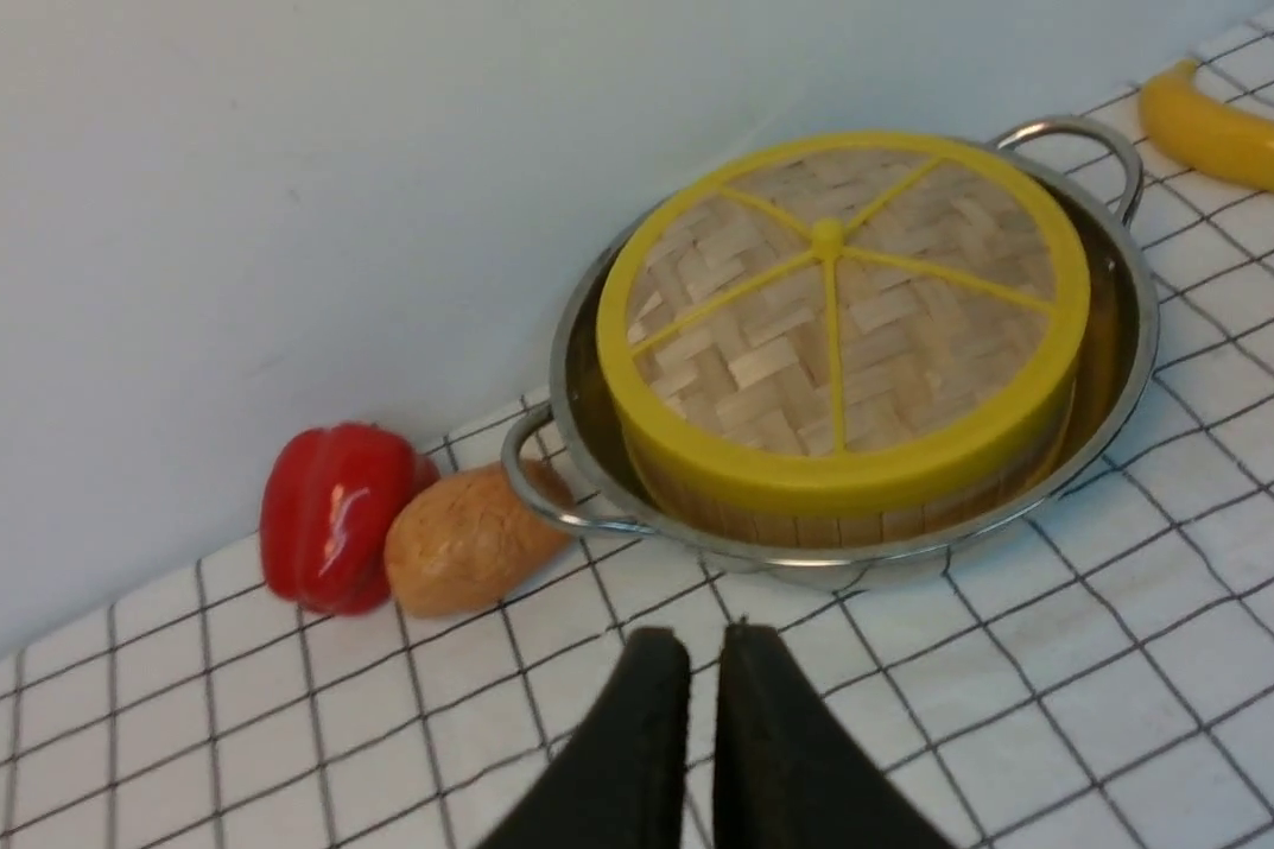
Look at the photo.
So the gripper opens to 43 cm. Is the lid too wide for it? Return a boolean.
False
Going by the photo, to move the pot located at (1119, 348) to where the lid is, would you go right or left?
left
